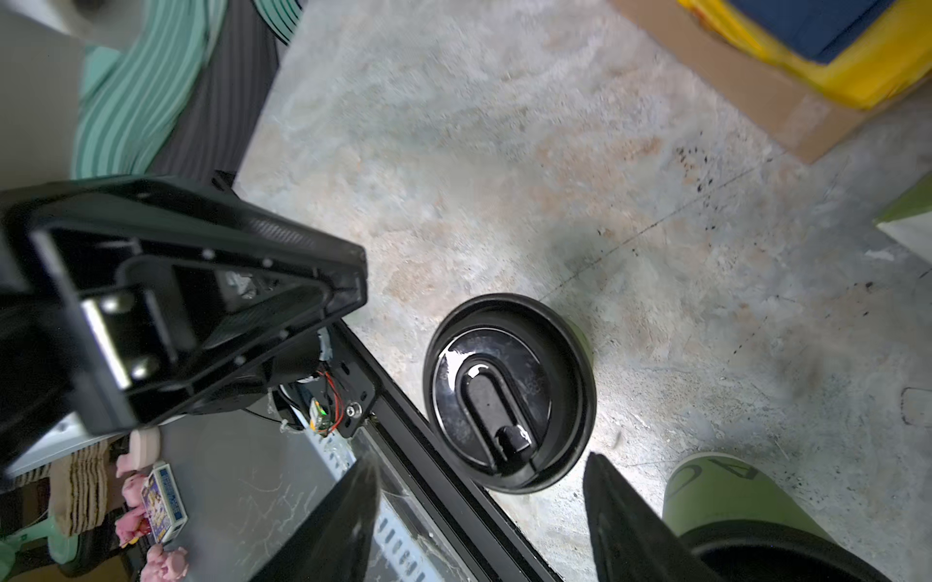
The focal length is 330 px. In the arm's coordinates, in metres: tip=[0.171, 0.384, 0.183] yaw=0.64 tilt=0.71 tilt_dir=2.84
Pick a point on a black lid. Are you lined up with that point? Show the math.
Black lid: at (509, 384)
Where the gripper would land if lowered straight down: (528, 425)
Error right in the image ≈ -0.008 m
Error up in the image ≈ 0.015 m
Image right, in the arm's axes = (cos(yaw), sin(yaw)) = (cos(0.64), sin(0.64)) = (0.802, 0.597)
Image up, in the arm's axes = (-sin(yaw), cos(yaw)) = (-0.597, 0.802)
Move = error right * image right + error up * image up = -0.008 * (0.802, 0.597) + 0.015 * (-0.597, 0.802) = (-0.015, 0.007) m
Goal = tip + move = (0.171, 0.384) + (-0.015, 0.007) = (0.156, 0.391) m
Distance to move = sqrt((-0.015)^2 + 0.007^2) = 0.017 m
Lined up (within 0.02 m)? 0.017 < 0.02, so yes
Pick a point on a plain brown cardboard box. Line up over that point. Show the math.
Plain brown cardboard box: at (807, 122)
Where the gripper would land if lowered straight down: (528, 425)
Error right in the image ≈ 0.125 m
Error up in the image ≈ 0.135 m
Image right, in the arm's axes = (cos(yaw), sin(yaw)) = (cos(0.64), sin(0.64)) = (0.802, 0.597)
Image up, in the arm's axes = (-sin(yaw), cos(yaw)) = (-0.597, 0.802)
Move = error right * image right + error up * image up = 0.125 * (0.802, 0.597) + 0.135 * (-0.597, 0.802) = (0.020, 0.183) m
Goal = tip + move = (0.171, 0.384) + (0.020, 0.183) = (0.191, 0.567) m
Distance to move = sqrt(0.020^2 + 0.183^2) = 0.184 m
Lined up already (within 0.02 m)? 0.184 >= 0.02, so no
